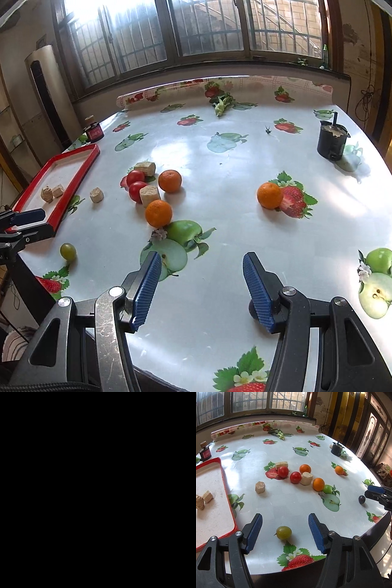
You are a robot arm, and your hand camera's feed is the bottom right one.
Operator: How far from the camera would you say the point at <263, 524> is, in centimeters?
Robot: Around 16.8 cm.
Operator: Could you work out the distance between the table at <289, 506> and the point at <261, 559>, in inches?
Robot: They're about 5.0 in apart.
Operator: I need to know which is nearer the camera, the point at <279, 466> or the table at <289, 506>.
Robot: It's the table at <289, 506>.
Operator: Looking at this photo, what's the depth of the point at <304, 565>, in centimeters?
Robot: Roughly 10.8 cm from the viewpoint.
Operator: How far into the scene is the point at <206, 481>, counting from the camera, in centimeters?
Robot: Somewhere near 19.4 cm.
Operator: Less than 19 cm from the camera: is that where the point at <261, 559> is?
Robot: Yes
